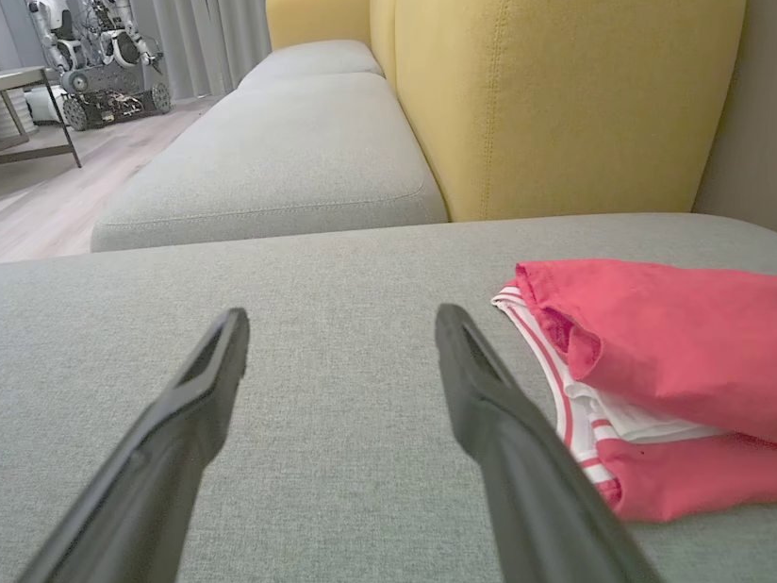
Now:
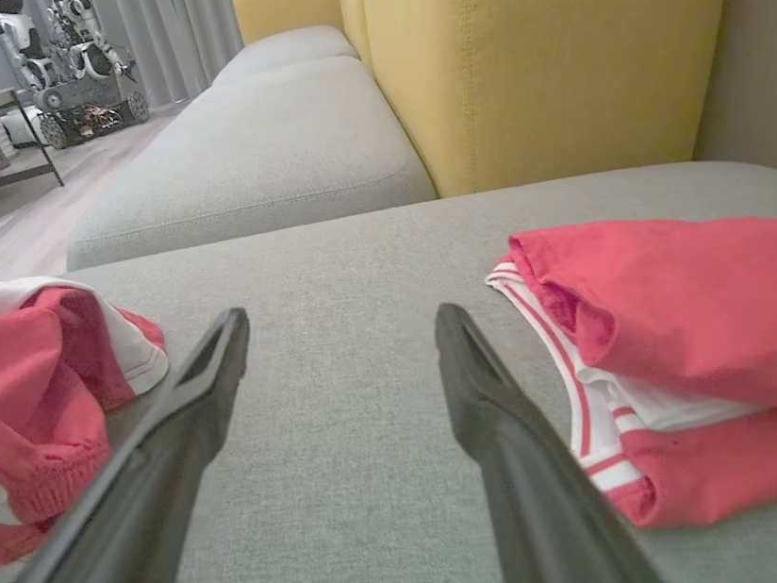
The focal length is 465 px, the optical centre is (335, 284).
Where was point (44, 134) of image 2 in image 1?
[66, 114]
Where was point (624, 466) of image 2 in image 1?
[598, 468]
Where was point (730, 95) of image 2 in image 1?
[732, 155]
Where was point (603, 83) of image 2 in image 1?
[615, 131]
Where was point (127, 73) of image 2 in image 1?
[154, 64]
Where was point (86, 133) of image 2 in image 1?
[107, 118]
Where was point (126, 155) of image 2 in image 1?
[146, 143]
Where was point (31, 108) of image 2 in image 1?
[56, 88]
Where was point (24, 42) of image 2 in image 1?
[56, 23]
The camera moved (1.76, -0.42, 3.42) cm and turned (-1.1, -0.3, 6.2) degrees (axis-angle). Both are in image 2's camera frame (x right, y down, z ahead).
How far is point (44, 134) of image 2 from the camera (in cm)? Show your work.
Same point in image 1: (66, 114)
Lens distortion: small
Corrected for the turn = (66, 114) rotated by (1.1, 0.3, -6.2) degrees = (50, 135)
Shift in x = 50 - 44 = 6 px, too small to triangulate
Depth by eye ≈ 303.6 cm
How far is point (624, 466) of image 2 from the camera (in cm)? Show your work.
Same point in image 1: (598, 468)
Lens distortion: small
Corrected for the turn = (598, 468) rotated by (1.1, 0.3, -6.2) degrees = (617, 429)
Shift in y = 429 - 466 = -37 px
Pixels from centre = 429 - 284 = 145 px
Depth = (focal length · move down - pixels from centre · move ahead) / shift = (465 · (-0.42) - 145 · 3.42) / (-37) = (-195.3 - 495.9) / (-37) = -691.2 / (-37) = 18.7 cm
